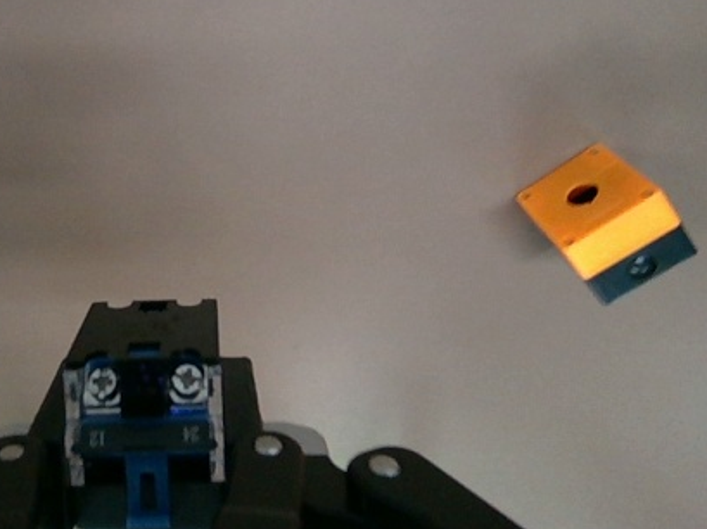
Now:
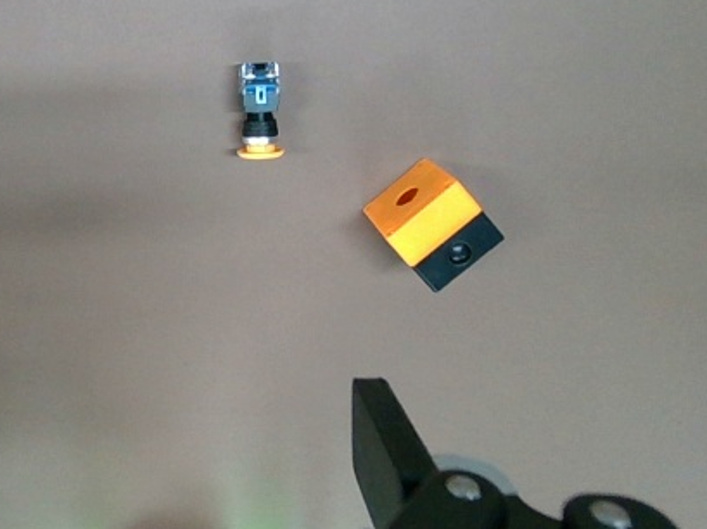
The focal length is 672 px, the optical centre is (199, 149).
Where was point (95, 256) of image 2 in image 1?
[207, 238]
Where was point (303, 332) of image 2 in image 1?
[426, 317]
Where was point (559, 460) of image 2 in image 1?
[666, 438]
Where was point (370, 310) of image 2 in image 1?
[503, 297]
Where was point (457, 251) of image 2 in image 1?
[638, 263]
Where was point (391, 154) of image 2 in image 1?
[560, 138]
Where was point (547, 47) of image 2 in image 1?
out of view
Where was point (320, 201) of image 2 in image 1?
[469, 186]
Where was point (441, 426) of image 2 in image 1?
[553, 405]
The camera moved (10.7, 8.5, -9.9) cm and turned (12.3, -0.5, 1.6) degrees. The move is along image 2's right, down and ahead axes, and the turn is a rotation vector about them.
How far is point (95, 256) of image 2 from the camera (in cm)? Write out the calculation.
Match in image 1: (207, 238)
Lens distortion: small
With the camera's turn undone = (207, 238) rotated by (-12.3, 0.5, -1.6) degrees = (218, 391)
Shift in y = 391 - 256 = 135 px
Pixels from centre = 391 - 149 = 242 px
Depth = (focal length * move down - pixels from centre * move ahead) / shift = (672 * 8.5 - 242 * (-9.9)) / 135 = (5712 - (-2395.8)) / 135 = 8107.8 / 135 = 60.1 cm
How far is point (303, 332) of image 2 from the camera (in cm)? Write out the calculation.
Match in image 1: (426, 317)
Lens distortion: small
With the camera's turn undone = (426, 317) rotated by (-12.3, 0.5, -1.6) degrees = (459, 475)
Shift in x = 459 - 303 = 156 px
Pixels from centre = 459 - 199 = 260 px
Depth = (focal length * move right - pixels from centre * move ahead) / shift = (672 * 10.7 - 260 * (-9.9)) / 156 = (7190.4 - (-2574)) / 156 = 9764.4 / 156 = 62.6 cm
